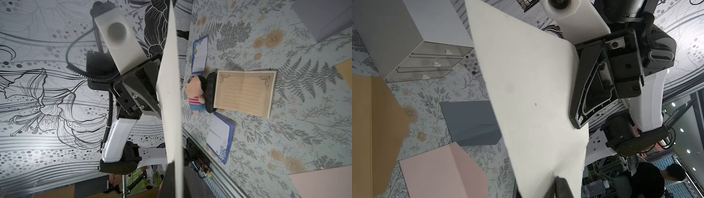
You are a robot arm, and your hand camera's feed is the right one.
[request] What two moves in the plane perpendicular to the gripper's axis would put the TCP in line with the cream sheet seen at x=530, y=83?
[reply] 0.008 m to the left and 0.050 m up
[request] Project the fingertip-to-cream sheet seen at x=530, y=83 vector onto the approach axis: how long is it?
[reply] ~0.018 m
